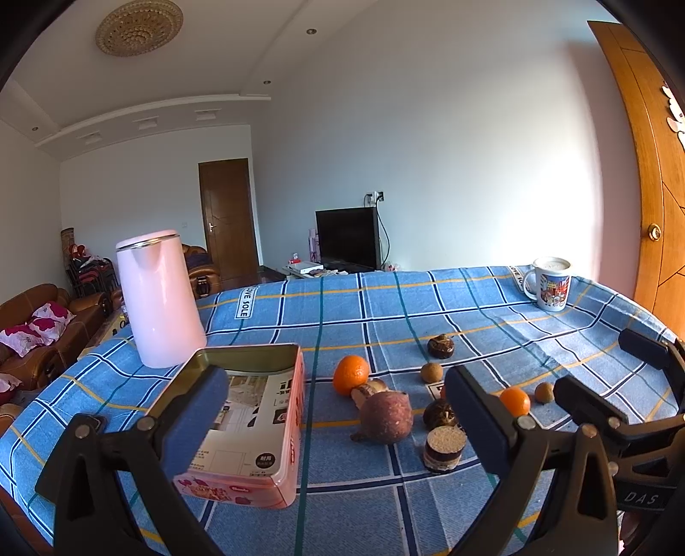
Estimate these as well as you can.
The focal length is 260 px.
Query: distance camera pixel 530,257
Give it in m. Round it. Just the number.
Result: 1.0
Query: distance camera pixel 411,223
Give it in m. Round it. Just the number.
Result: 1.6
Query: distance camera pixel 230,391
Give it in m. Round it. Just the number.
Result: 0.3
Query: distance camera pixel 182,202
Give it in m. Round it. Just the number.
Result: 3.5
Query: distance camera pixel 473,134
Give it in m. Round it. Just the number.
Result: 1.1
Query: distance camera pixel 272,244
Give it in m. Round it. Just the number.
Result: 4.0
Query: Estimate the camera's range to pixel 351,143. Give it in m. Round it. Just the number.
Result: 1.9
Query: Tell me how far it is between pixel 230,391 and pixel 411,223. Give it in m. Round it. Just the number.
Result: 1.6
